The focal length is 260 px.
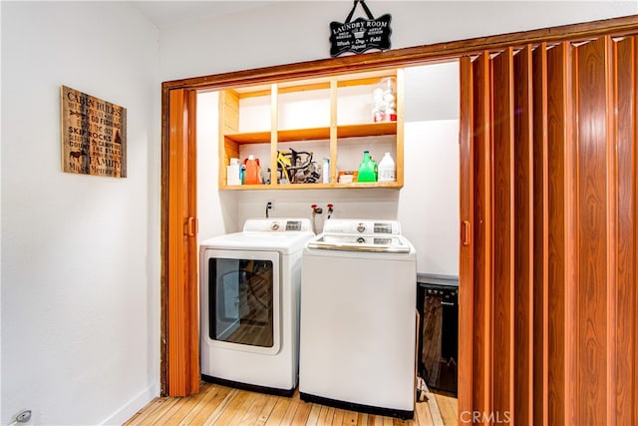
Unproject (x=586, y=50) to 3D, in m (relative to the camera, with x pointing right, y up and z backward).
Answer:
(1.18, 0.71, -1.14)

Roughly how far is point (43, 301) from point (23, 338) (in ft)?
0.50

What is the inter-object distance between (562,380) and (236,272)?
1894 millimetres

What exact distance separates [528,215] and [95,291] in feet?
7.31

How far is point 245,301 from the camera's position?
1.94 m

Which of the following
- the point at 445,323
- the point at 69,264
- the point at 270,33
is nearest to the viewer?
the point at 69,264

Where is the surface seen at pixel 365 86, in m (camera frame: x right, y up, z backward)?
(0.44, 1.20, -2.45)

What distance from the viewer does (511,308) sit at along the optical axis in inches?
47.8

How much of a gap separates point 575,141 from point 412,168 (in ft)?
4.17

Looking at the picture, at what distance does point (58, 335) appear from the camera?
1233 mm

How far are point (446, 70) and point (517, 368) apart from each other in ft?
7.52

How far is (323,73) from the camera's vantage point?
1506mm

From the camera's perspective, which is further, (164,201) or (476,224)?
(164,201)

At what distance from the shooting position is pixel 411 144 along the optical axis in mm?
2383

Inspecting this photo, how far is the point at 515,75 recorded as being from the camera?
1.23 meters

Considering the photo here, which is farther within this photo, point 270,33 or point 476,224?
point 270,33

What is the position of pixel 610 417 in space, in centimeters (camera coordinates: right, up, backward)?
(126, -88, -112)

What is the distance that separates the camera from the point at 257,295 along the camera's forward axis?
1889 mm

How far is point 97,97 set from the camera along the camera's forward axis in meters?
1.40

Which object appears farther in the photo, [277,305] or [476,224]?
[277,305]

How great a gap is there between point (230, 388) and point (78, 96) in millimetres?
2066

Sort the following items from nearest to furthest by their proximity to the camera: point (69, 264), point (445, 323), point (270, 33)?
1. point (69, 264)
2. point (270, 33)
3. point (445, 323)

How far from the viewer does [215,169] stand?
8.09ft
